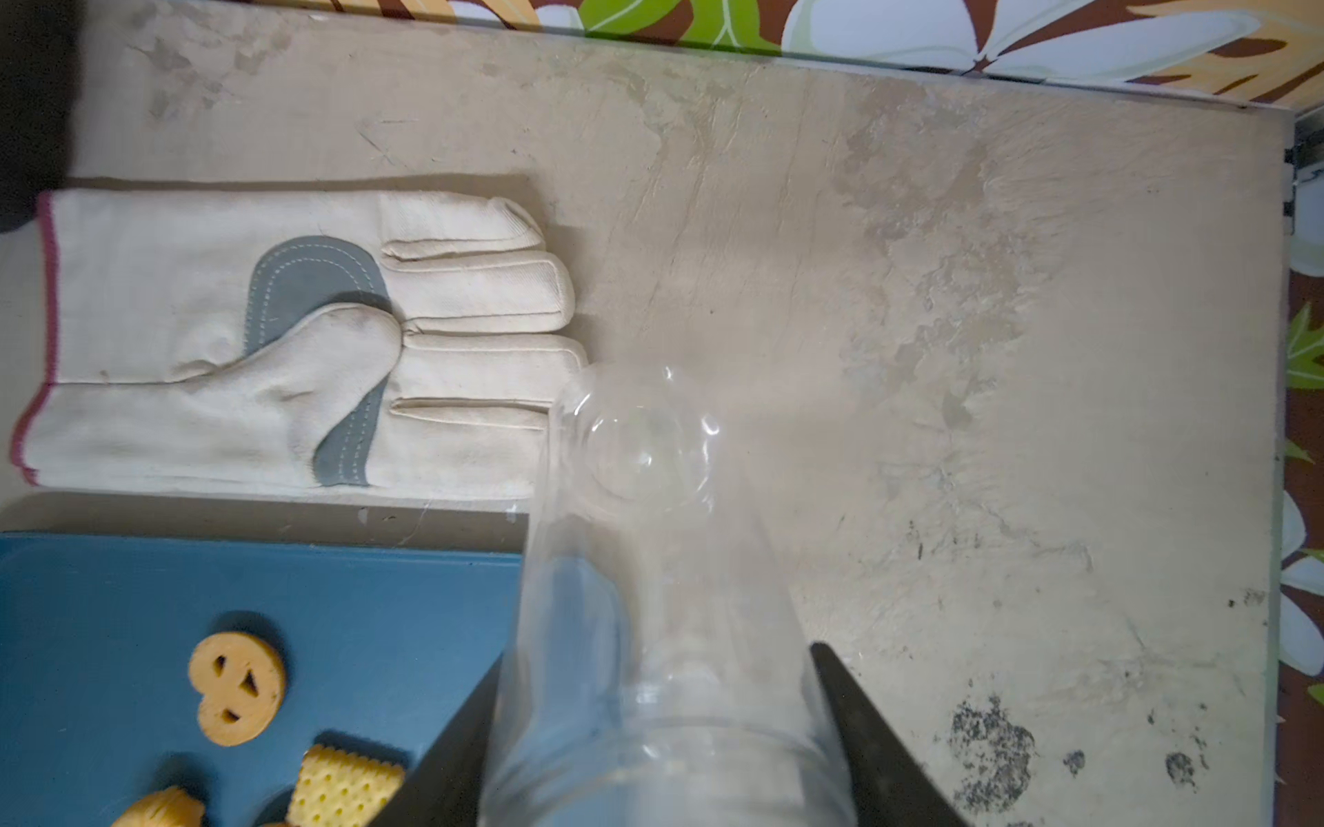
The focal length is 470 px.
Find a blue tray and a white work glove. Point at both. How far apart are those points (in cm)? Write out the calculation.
Blue tray: at (388, 627), depth ≈ 22.1 cm
White work glove: at (255, 363), depth ≈ 21.0 cm
Gap in the image plane ≈ 12.8 cm
Depth gap = 22.1 − 21.0 = 1.1 cm
Straight-line distance = √(gap in the image plane² + depth gap²) = √(12.8² + 1.1²) = 12.8 cm
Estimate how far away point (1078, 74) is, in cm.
26.2
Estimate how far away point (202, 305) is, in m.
0.216
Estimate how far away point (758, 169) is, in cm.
24.2
